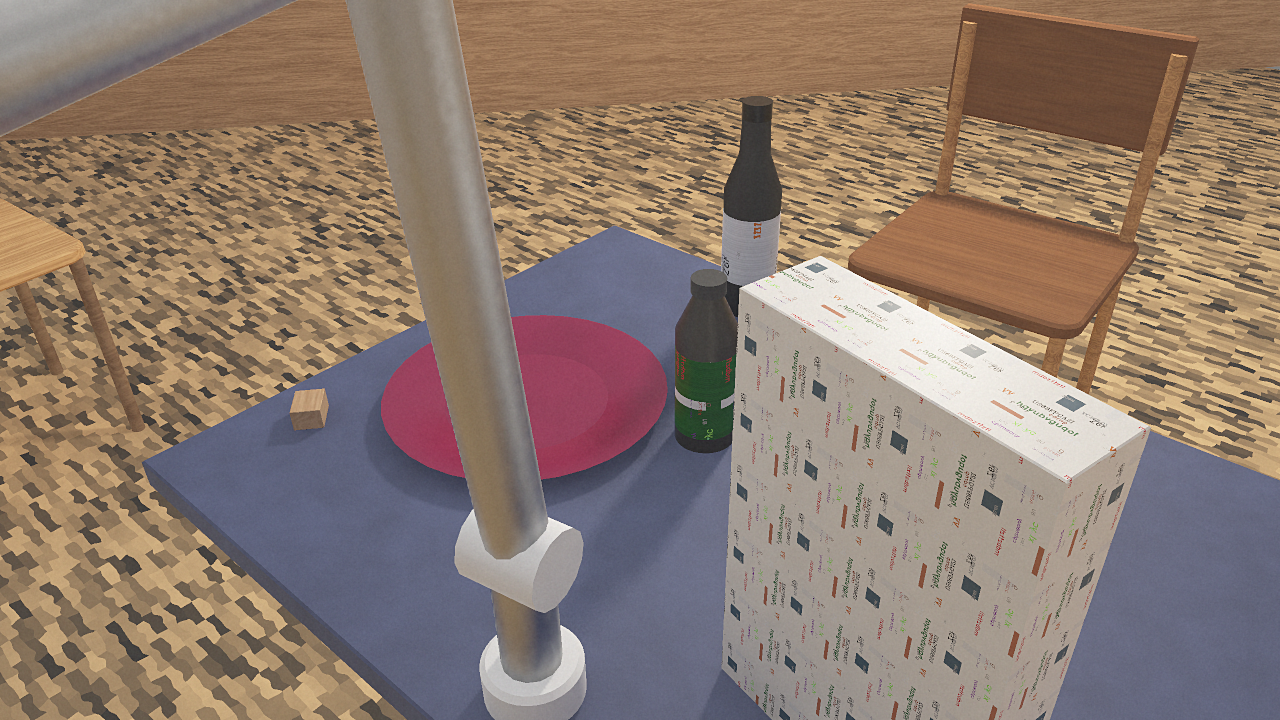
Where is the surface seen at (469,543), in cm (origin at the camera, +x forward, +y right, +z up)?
(57.4, -10.0, -10.8)

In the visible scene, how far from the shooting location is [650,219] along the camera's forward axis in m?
3.074

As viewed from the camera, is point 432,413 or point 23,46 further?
point 432,413

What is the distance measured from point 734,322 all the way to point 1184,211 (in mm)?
2809

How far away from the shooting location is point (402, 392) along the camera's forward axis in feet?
3.053

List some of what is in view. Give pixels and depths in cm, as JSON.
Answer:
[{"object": "bottle", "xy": [751, 204], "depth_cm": 98.5}, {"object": "plate", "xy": [566, 389], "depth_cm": 94.7}]

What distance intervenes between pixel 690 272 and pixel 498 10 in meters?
2.896

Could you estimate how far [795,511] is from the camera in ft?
1.755

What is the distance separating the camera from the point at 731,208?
999 millimetres

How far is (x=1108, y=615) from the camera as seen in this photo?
0.709 m

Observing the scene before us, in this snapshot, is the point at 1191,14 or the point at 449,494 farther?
the point at 1191,14

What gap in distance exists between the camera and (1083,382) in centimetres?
208.9

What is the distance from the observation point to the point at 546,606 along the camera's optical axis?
0.576 metres

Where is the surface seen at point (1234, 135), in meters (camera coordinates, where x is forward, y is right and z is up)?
(3.589, 2.184, 0.825)

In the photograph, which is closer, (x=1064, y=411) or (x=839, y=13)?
(x=1064, y=411)

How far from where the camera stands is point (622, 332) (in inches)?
39.73

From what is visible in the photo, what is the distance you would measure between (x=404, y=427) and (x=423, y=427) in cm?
1.7

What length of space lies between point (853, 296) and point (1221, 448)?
197.5 centimetres
